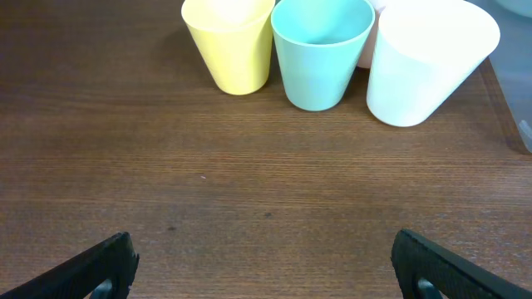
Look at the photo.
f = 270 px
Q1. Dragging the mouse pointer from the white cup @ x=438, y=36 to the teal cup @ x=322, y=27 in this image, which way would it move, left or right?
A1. Left.

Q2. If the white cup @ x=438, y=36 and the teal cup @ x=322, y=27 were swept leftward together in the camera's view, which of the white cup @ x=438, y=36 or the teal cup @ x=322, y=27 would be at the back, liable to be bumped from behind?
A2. The white cup.

